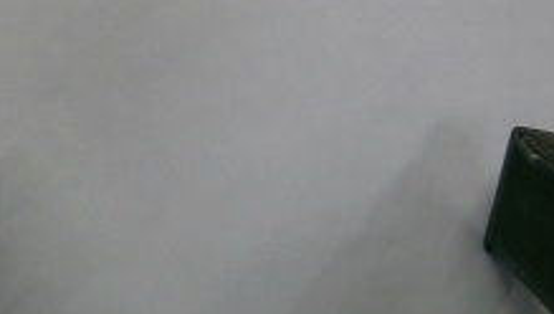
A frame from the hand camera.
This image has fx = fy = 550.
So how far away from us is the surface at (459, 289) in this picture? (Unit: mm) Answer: I'd say 103mm.
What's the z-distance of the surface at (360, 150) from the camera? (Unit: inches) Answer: The surface at (360, 150) sits about 4.3in away.
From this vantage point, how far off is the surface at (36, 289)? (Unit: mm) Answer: Depth: 88mm.
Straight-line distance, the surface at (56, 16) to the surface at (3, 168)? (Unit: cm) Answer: Straight line: 3.6cm.
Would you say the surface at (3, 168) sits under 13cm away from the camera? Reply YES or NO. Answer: YES
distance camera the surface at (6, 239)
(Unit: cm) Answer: The depth is 9.0cm.
